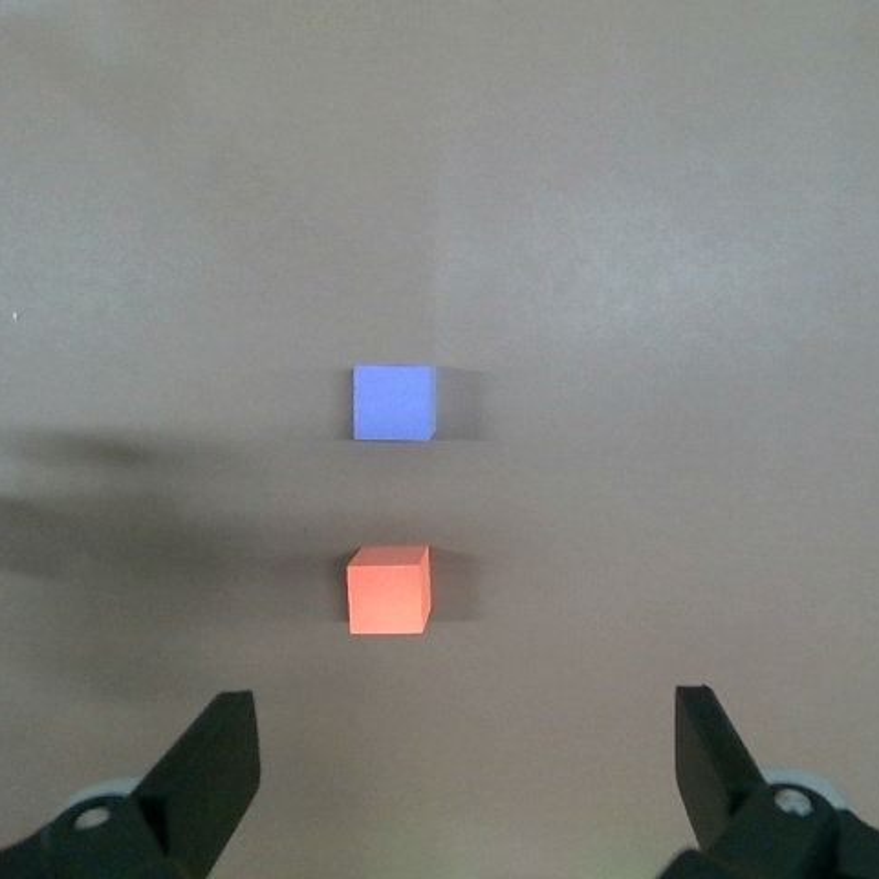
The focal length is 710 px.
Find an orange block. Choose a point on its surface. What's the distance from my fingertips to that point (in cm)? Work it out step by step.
Where the fingertips would meet: at (467, 700), depth ≈ 16.4 cm
Orange block: at (390, 590), depth ≈ 59.4 cm
Ahead = object depth − fingertip depth = 59.4 − 16.4 = 43.0 cm
Right of the fingertips ≈ -9.2 cm
Down from the fingertips ≈ 6.4 cm
Distance = √(ahead² + right² + down²) = √(43.0² + (-9.2)² + 6.4²) = 44.4 cm
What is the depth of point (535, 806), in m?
0.69
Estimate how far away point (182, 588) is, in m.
0.66
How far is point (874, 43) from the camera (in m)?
0.58
